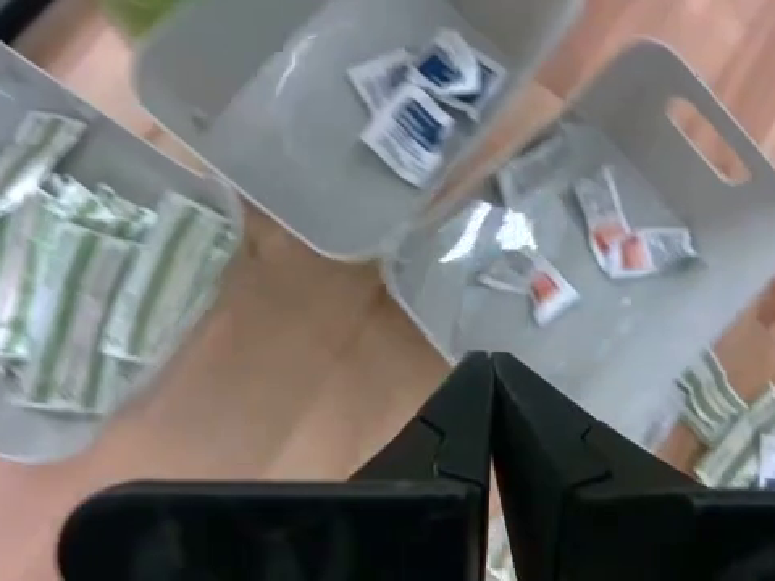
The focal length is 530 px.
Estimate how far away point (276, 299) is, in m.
0.30
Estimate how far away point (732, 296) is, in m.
0.27
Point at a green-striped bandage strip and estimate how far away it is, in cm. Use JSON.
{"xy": [725, 467], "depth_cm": 32.4}
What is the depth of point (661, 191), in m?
0.34
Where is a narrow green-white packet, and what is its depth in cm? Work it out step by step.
Pixel: (70, 376)
Opposite edges: (65, 410), (100, 234)
Apparent size = √((100 - 65)² + (410 - 234)²) = 179 px
Real size ≈ 8.7 cm
Depth = focal length · real size / apparent size = 530 · 8.7 / 179 = 25.8 cm
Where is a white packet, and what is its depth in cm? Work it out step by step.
Pixel: (407, 134)
Opposite edges: (386, 164), (439, 108)
Apparent size = √((439 - 386)² + (164 - 108)²) = 77 px
Real size ≈ 4.7 cm
Depth = focal length · real size / apparent size = 530 · 4.7 / 77 = 32.4 cm
